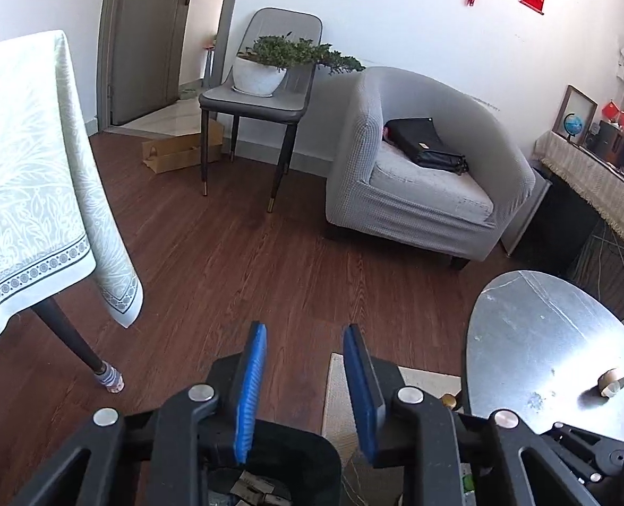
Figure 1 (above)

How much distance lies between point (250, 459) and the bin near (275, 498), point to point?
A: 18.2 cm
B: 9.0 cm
B
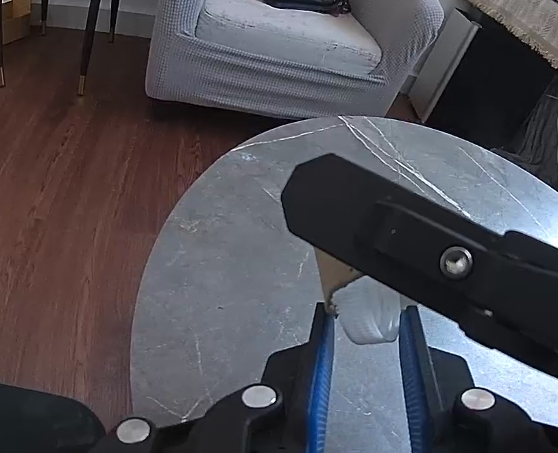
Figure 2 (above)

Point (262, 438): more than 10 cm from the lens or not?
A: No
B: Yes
A
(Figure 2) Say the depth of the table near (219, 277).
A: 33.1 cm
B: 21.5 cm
B
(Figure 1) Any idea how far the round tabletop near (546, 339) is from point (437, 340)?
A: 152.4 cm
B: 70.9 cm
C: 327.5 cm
B
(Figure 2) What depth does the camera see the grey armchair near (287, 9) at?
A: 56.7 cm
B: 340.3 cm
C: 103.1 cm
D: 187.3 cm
C
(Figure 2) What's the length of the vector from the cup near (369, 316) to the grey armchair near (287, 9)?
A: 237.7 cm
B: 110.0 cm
B
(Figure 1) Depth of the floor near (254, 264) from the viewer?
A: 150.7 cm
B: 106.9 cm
B
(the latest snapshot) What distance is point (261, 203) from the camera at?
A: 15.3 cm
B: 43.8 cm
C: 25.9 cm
C
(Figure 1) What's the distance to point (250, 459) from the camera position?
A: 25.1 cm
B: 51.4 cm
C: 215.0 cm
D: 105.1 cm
B
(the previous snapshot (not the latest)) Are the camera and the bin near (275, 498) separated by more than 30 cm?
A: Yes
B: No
A
